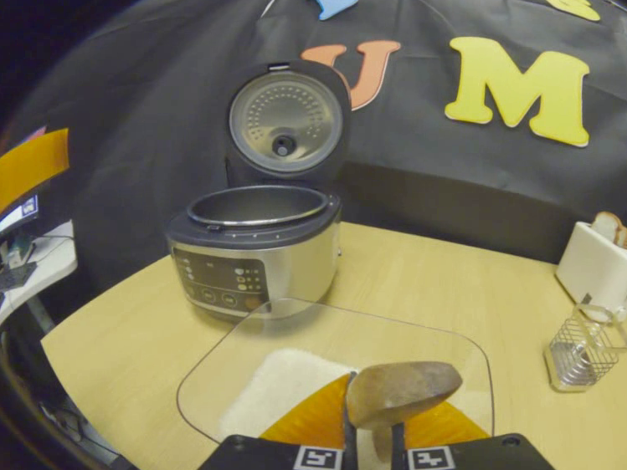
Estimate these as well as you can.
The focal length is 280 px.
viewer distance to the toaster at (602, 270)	11 inches
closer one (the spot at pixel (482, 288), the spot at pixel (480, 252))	The spot at pixel (482, 288)
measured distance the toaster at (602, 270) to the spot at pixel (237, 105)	29 inches
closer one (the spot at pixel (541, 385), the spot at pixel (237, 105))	The spot at pixel (541, 385)
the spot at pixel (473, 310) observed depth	14 inches
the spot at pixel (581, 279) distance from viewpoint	14 inches
